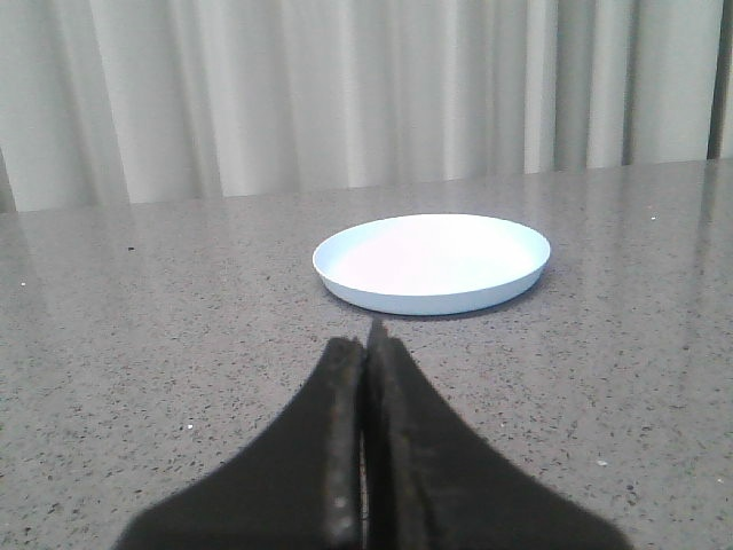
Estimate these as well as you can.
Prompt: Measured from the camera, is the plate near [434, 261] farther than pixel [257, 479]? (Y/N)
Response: Y

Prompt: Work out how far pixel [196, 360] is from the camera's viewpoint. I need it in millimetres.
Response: Roughly 344 mm.

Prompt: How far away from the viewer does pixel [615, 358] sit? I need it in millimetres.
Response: About 311 mm from the camera.

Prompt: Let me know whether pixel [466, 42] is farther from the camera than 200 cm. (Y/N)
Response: N

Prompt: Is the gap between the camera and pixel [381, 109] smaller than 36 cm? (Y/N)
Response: N

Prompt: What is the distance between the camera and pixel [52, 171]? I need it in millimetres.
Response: I'd say 761 mm.

